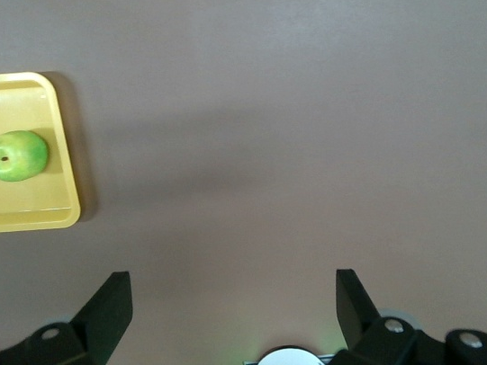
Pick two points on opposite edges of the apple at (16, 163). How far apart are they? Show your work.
Physical size ≈ 7.7 cm
Edge pixels: (13, 131), (19, 181)
Size in pixels = √((19 − 13)² + (181 − 131)²) = 50 px
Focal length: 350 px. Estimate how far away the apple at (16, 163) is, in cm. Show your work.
Distance = focal length × physical size ÷ size in pixels = 350 × 7.7 ÷ 50 = 53.9 cm
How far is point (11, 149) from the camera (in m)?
0.515
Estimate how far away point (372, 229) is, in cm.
62.1
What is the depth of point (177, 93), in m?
0.562
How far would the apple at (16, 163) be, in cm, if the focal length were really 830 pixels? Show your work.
Distance = focal length × physical size ÷ size in pixels = 830 × 7.7 ÷ 50 = 127.8 cm
